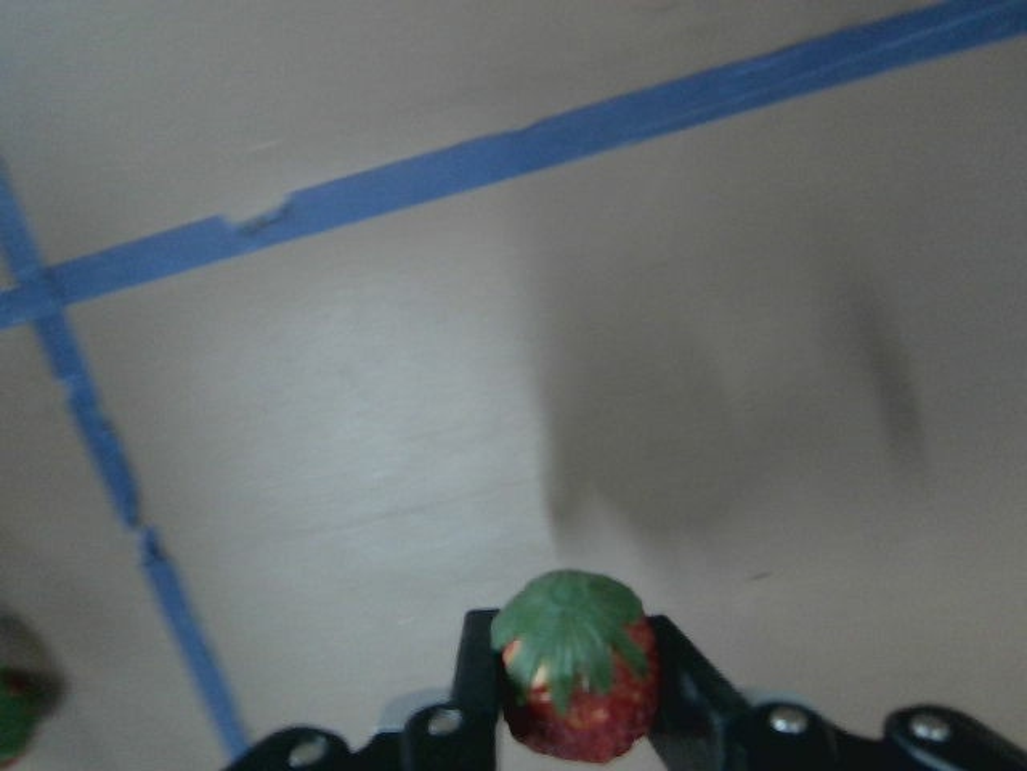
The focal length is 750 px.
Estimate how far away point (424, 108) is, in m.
0.160
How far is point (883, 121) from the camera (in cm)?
14.9
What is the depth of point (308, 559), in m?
0.195
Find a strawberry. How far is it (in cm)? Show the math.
Location: (575, 641)
Endpoints: (504, 666), (657, 666)
Span in pixels = 657 − 504 = 153 px
Actual span ≈ 2.6 cm
Distance from the camera = focal length × actual span ÷ span in pixels = 750 × 2.6 ÷ 153 = 12.7 cm
